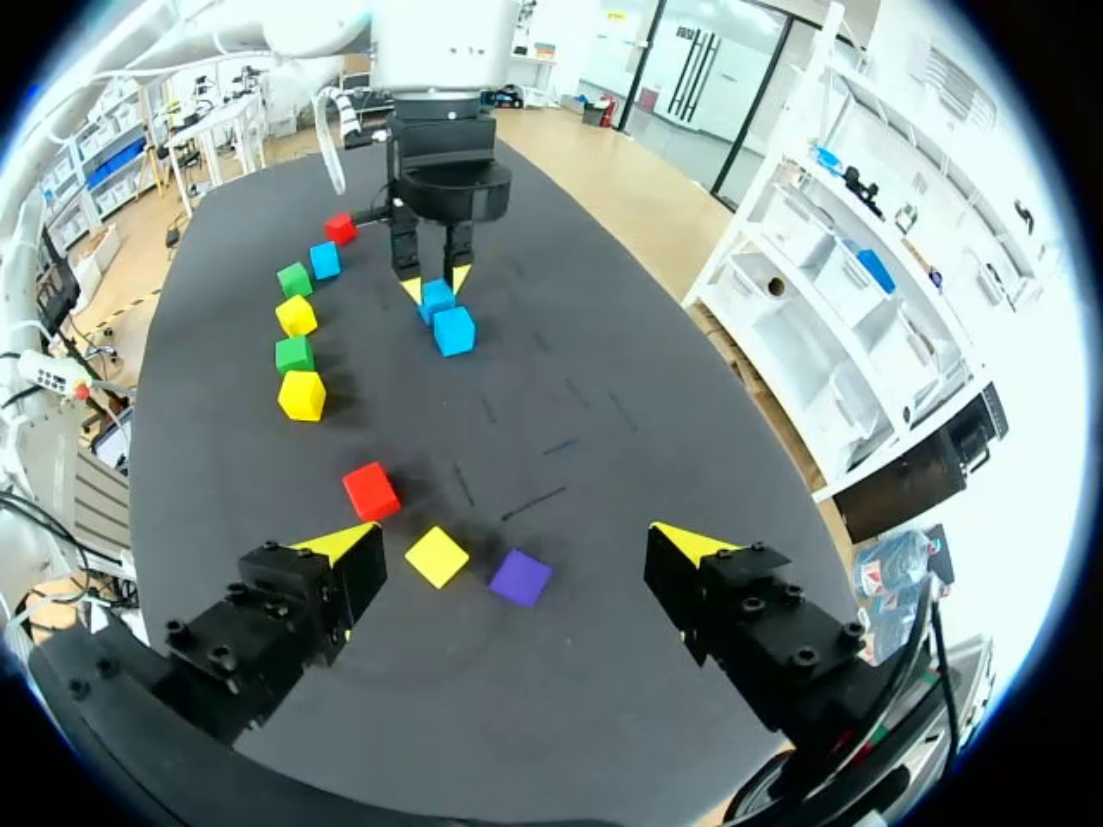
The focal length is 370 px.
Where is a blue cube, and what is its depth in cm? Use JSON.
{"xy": [454, 326], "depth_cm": 31.3}
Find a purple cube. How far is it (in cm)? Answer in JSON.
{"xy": [523, 576], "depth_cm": 21.5}
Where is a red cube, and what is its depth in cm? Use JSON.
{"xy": [369, 490], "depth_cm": 22.5}
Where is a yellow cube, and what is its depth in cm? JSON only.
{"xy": [435, 555], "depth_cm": 21.2}
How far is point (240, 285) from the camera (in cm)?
33.2
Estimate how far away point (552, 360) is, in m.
0.350
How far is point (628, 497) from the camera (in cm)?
29.0
